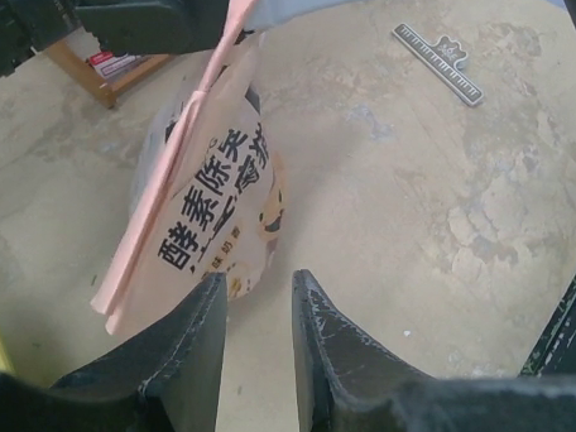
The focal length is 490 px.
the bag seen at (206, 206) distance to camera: 0.302 metres
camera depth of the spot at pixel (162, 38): 0.247 metres
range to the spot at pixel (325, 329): 0.099 metres
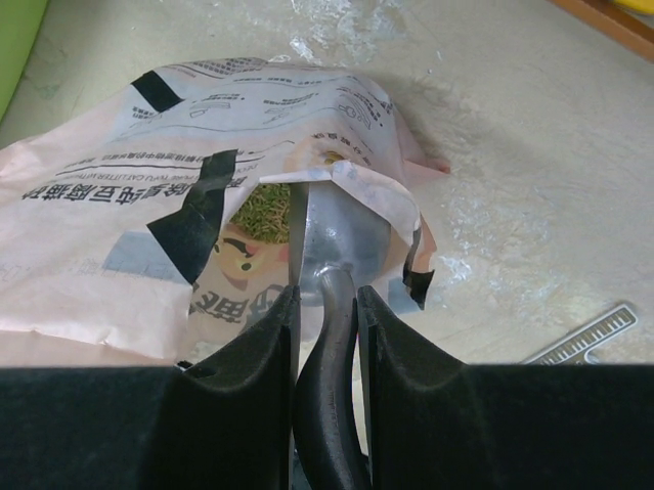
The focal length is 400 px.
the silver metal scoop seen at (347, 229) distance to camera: 0.158 metres
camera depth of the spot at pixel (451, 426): 0.045 metres
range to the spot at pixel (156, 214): 0.154 metres
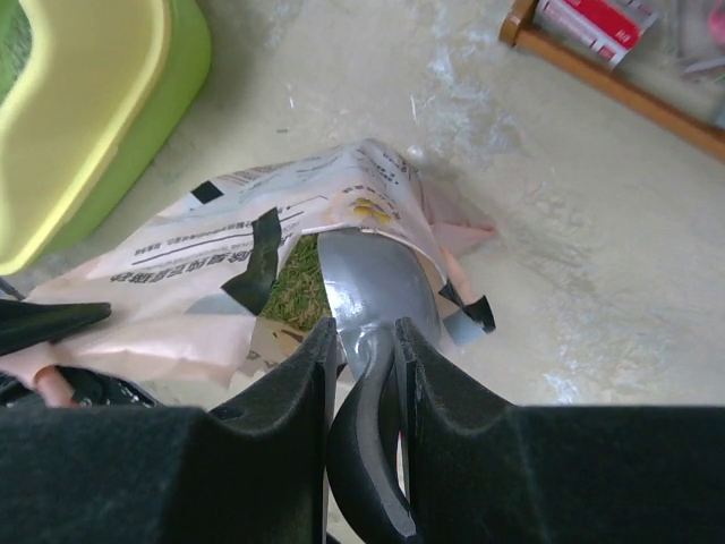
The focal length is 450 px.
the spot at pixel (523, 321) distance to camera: 0.377 metres
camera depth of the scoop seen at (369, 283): 0.171 metres
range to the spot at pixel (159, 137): 0.428 metres
